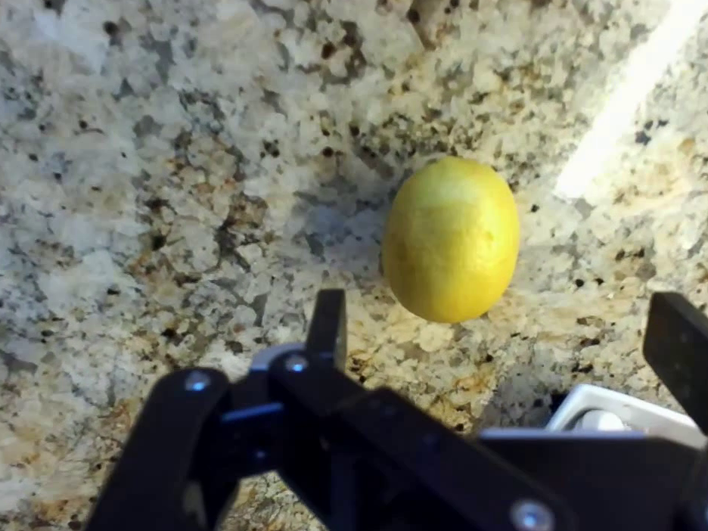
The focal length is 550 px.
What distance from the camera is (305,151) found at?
0.239m

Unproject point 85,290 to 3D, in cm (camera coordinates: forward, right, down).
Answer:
(25.8, -11.9, 1.1)

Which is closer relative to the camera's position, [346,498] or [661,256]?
[346,498]

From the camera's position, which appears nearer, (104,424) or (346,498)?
(346,498)

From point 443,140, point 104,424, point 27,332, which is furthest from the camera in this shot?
point 104,424

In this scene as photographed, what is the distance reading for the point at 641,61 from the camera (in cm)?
23.2

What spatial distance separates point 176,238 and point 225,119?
0.058 metres

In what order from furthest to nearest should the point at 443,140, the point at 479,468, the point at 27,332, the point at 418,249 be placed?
the point at 27,332 > the point at 443,140 > the point at 418,249 > the point at 479,468

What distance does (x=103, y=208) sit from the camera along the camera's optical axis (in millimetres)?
243

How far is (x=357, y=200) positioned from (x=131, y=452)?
0.568ft

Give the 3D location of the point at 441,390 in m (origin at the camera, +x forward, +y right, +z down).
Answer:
(0.298, 0.048, 0.068)

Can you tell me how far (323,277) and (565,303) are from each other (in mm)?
126

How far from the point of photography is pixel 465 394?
0.985 ft

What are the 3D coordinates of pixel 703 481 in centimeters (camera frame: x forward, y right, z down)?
(7.1, 4.7, 2.9)

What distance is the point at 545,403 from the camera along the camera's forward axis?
307 millimetres

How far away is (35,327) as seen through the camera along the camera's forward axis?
0.866ft

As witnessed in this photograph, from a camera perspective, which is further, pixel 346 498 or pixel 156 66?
pixel 156 66

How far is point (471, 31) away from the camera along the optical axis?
0.732 feet

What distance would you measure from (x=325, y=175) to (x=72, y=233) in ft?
0.363

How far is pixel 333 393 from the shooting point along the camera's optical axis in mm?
105

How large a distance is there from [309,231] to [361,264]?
0.029m

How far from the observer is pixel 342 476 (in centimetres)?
9.7

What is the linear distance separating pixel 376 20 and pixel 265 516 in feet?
0.889
